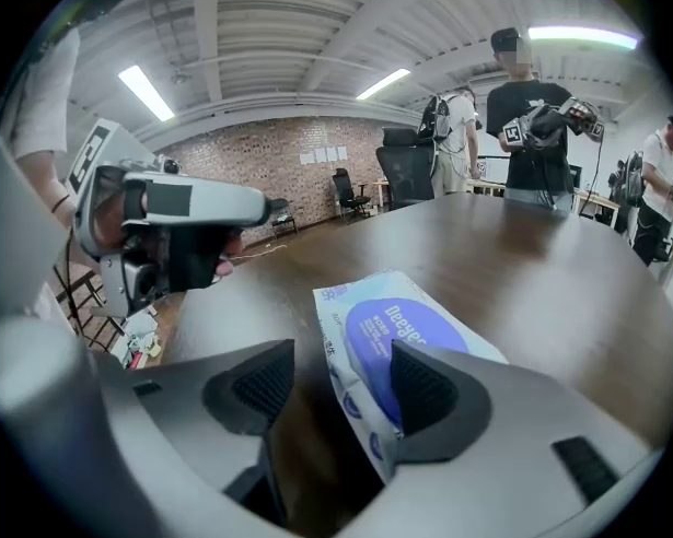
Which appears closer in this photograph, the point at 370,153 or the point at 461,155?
the point at 461,155

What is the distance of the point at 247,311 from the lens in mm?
217

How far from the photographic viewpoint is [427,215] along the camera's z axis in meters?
0.42

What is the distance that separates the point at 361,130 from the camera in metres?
3.25

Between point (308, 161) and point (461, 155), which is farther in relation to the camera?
point (308, 161)

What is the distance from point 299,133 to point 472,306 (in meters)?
3.91

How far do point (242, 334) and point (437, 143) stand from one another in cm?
169.0

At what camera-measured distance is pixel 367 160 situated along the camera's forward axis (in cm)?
363.6

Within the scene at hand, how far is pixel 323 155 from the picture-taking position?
313.4cm

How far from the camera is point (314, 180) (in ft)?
10.77

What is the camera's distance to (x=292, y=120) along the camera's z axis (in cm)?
254.1

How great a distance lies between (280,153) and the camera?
2727 mm

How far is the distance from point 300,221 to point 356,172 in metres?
1.85

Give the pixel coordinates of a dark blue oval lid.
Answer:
(409,334)

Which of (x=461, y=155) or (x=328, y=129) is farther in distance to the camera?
(x=328, y=129)

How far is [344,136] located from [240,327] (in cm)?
431.8

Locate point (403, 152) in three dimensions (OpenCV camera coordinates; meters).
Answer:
(0.511, -0.890, 1.036)

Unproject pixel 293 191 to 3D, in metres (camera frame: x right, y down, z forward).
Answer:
(-0.897, -1.606, 3.167)
